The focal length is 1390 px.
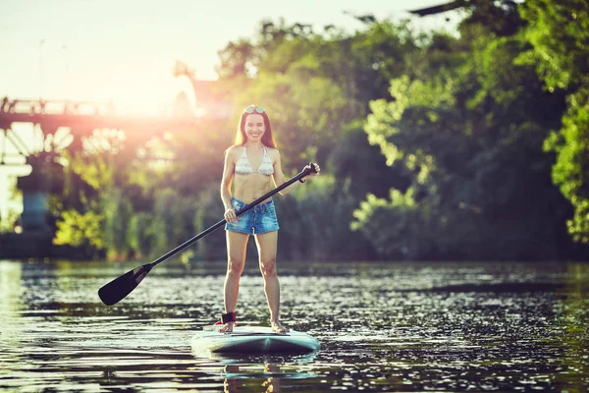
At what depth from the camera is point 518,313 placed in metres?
17.0

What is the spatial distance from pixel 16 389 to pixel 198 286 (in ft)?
59.4

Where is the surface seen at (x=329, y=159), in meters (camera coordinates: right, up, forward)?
(1.69, 1.79, 67.38)

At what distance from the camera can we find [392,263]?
47406 millimetres

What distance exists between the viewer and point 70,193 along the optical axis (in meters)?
70.9

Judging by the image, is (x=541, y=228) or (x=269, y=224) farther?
(x=541, y=228)

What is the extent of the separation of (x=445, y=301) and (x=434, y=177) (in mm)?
34062

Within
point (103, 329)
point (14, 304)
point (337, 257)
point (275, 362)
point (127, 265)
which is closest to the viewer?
point (275, 362)

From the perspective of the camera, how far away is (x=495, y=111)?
2064 inches

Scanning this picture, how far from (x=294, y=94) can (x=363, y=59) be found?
4.86 m

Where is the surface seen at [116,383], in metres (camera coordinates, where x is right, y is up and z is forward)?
(-1.23, -1.30, 9.60)

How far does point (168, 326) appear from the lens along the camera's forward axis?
50.5 ft

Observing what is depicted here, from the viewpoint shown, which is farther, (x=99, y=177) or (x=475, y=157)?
(x=99, y=177)

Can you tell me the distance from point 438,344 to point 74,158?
2393 inches

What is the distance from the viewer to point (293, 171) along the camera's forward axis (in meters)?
72.2

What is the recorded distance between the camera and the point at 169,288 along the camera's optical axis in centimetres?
2658

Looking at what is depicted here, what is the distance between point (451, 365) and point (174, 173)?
62.0 m

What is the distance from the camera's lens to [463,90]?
179ft

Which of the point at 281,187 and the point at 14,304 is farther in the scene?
the point at 14,304

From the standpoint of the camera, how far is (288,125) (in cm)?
7475

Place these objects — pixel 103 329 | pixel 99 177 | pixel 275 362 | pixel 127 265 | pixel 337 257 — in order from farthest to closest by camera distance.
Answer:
1. pixel 99 177
2. pixel 337 257
3. pixel 127 265
4. pixel 103 329
5. pixel 275 362

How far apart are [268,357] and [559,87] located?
4094 cm

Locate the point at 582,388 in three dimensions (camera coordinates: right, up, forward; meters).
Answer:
(1.88, -1.26, 9.07)
